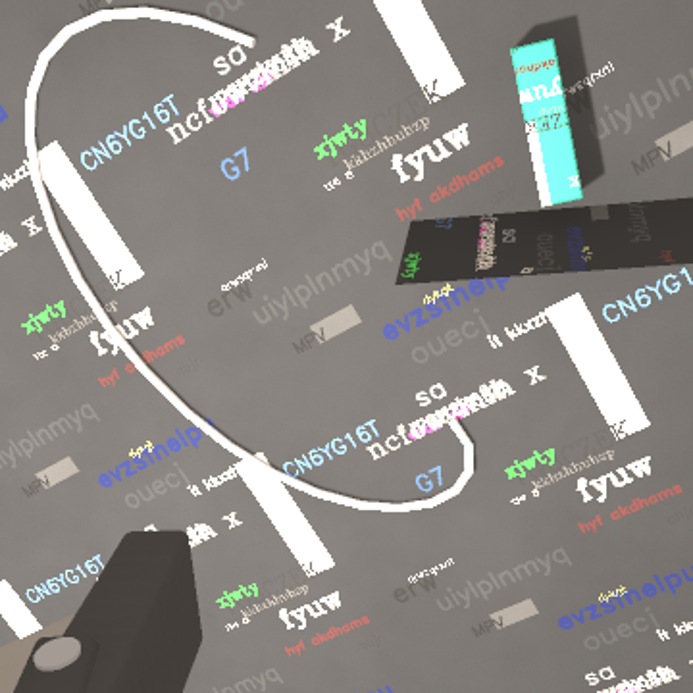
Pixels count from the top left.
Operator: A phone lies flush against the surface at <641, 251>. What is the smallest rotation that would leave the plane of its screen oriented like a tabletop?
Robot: About 74°.
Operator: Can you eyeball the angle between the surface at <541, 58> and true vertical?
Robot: About 90°.
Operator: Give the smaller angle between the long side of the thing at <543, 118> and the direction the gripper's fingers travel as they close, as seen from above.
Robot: About 78°.
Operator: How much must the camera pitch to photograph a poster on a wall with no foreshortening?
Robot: About 67°.
